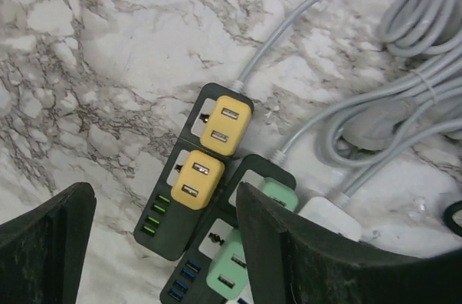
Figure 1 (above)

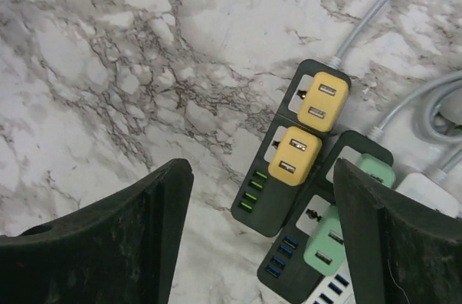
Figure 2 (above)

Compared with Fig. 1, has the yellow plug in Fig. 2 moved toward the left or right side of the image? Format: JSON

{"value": "right"}

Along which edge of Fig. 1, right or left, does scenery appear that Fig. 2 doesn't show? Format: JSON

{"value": "right"}

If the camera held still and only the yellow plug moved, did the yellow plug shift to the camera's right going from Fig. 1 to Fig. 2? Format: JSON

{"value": "yes"}

